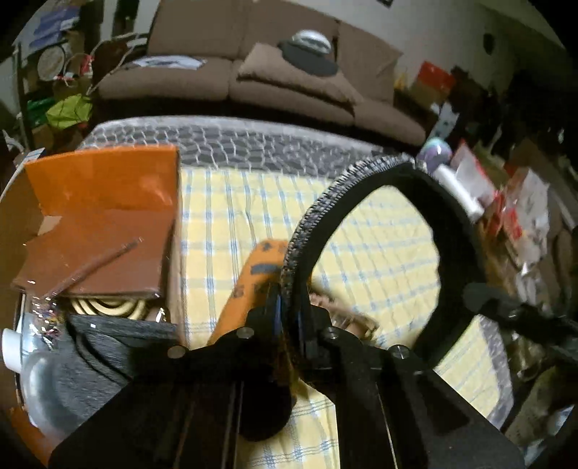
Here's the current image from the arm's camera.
Operator: From this vantage point, how far off is the spot at x=197, y=233 (centimeters)?
Robot: roughly 25.2 centimetres
Operator: For the spot at x=433, y=105 and the spot at x=259, y=274, how much farther from the camera is the first (centimeters)?
Robot: roughly 125.4 centimetres
Operator: As seen in the photo, which lies farther from the camera: the spot at x=393, y=193 or the spot at x=361, y=92?
Robot: the spot at x=361, y=92
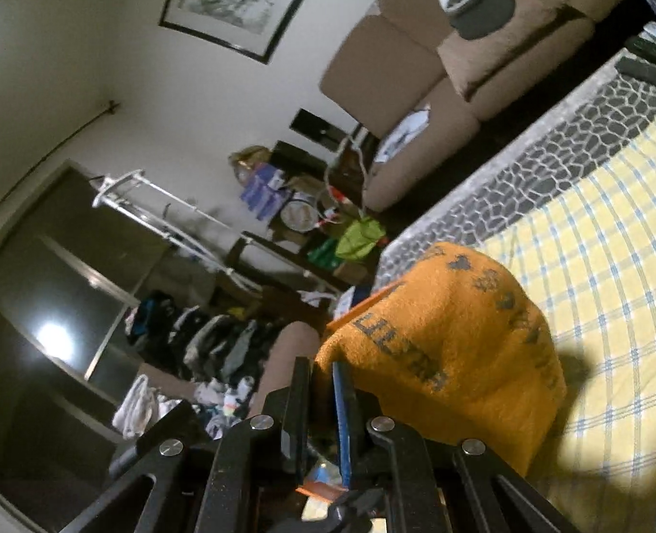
Operator: From this vantage point, how far off is the spot at x=415, y=109 (centimeters)?
Robot: roughly 124.1 centimetres
Operator: For the spot at x=337, y=88 and the spot at x=393, y=147, how much farther from the camera is the first (centimeters)?
Robot: roughly 33.8 centimetres
Operator: As seen in the photo, which lies farther from the camera: the spot at x=512, y=357 or the spot at x=412, y=245?
Robot: the spot at x=412, y=245
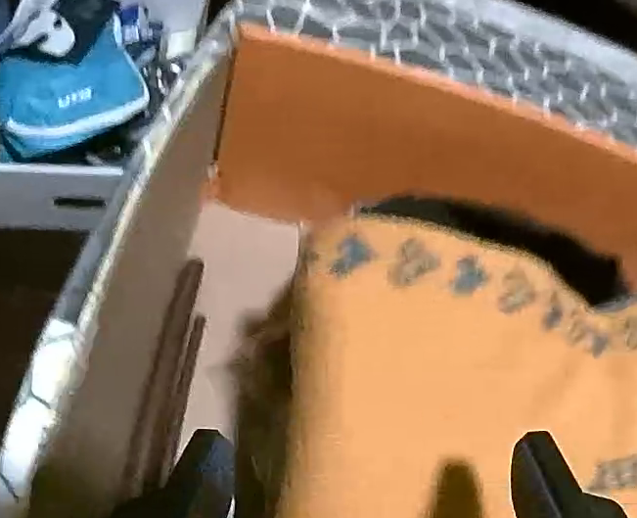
Operator: From this vantage point, how far off is the spot at x=116, y=230 (centimeters)?
Robot: roughly 14.5 centimetres
Operator: For the spot at x=18, y=162 and the spot at x=62, y=411, how much farther from the camera is the first (centimeters)?
Robot: roughly 50.6 centimetres
Operator: As seen in the photo, which lies farther from the camera: the spot at x=171, y=418 or the spot at x=97, y=118?
Robot: the spot at x=97, y=118
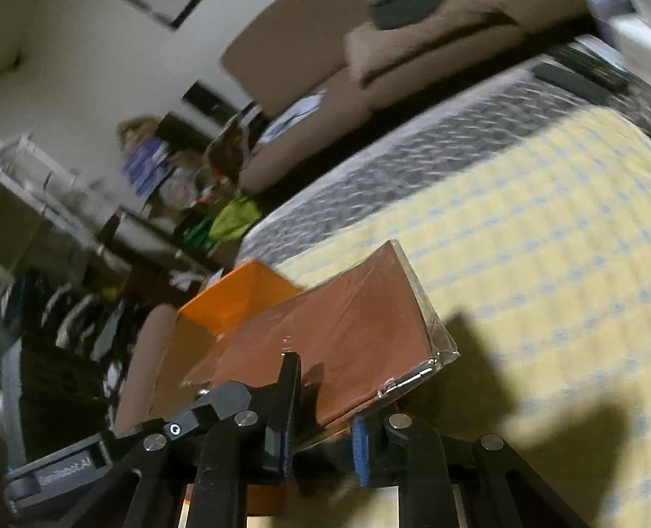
Operator: From this vantage point, how far off is the spot at x=176, y=255 (centimeters)?
Robot: roughly 132.3 centimetres
Operator: For the spot at x=261, y=174 and the spot at x=435, y=216, how much farther from the camera is the first (centimeters)?
Robot: roughly 79.8 centimetres
Operator: As seen in the photo, which lies farther from the camera: the spot at x=235, y=485 or the spot at x=211, y=117?
Robot: the spot at x=211, y=117
